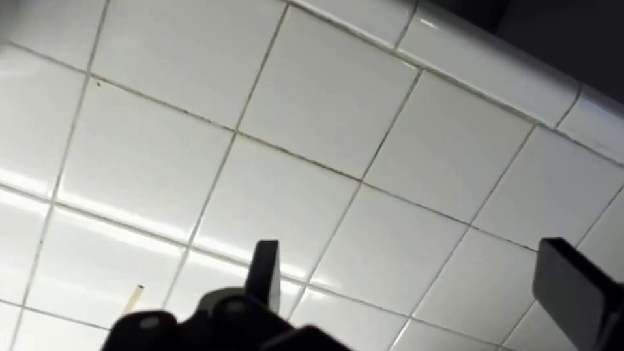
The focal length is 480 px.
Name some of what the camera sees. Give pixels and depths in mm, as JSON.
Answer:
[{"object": "tiled counter", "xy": [283, 194], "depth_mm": 403}]

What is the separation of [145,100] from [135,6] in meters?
0.066

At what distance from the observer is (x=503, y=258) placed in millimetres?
440

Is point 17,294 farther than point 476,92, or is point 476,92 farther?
point 17,294

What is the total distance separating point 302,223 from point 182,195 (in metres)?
0.103

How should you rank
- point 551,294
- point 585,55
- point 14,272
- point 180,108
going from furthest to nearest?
point 585,55 → point 14,272 → point 180,108 → point 551,294

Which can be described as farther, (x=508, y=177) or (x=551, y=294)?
(x=508, y=177)

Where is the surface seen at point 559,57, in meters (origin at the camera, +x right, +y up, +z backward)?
(0.526, 0.250, -1.024)

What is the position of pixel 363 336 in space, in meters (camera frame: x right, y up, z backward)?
(0.051, -0.159, -0.466)

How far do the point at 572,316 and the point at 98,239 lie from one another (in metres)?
0.376

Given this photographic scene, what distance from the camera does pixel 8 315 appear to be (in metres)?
0.433

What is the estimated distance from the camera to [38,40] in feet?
1.136

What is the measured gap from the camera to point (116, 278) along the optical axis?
42.4cm

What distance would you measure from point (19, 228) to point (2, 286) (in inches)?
2.52

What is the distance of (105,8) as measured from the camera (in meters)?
0.341

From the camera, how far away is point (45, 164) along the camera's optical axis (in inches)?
15.01

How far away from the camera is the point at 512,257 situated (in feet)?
1.445

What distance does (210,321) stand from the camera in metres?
0.112
